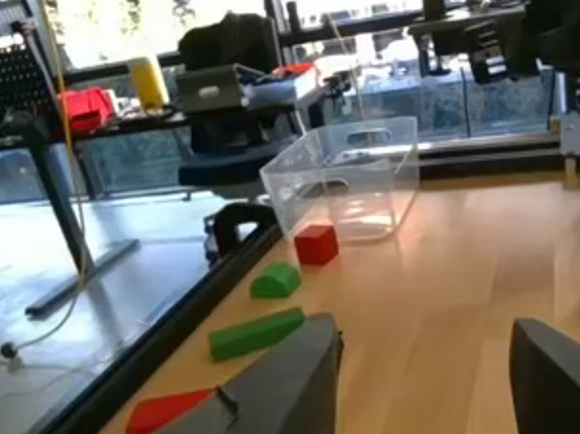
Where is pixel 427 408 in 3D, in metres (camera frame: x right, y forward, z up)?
(0.083, 0.363, -0.116)

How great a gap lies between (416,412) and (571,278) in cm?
19.4

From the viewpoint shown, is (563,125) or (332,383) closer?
(332,383)

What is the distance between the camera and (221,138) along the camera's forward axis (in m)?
2.688

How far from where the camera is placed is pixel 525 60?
0.533m

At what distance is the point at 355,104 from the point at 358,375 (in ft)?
7.865

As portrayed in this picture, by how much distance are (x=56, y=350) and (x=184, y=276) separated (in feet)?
2.287

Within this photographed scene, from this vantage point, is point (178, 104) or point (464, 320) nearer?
point (464, 320)

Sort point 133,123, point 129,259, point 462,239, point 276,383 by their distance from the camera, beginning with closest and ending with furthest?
point 276,383, point 462,239, point 133,123, point 129,259

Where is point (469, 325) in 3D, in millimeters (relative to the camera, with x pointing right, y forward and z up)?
(131, 437, -79)

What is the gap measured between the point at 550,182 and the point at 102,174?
13.320 feet

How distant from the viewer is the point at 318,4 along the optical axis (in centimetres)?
299.4

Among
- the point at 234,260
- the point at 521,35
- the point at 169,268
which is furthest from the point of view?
the point at 169,268

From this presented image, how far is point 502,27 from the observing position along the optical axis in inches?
21.90

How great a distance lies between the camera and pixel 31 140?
2648mm

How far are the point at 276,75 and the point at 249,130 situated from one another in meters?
0.375

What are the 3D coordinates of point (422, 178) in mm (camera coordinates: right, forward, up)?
(171, 785, 49)

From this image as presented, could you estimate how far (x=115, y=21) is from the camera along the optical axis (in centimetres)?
352.0

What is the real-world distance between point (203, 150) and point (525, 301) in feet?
8.106

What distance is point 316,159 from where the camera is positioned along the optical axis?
29.94 inches

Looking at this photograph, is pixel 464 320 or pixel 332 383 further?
pixel 464 320

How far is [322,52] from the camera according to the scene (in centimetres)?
303.3

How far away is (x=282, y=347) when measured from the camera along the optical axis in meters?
0.090
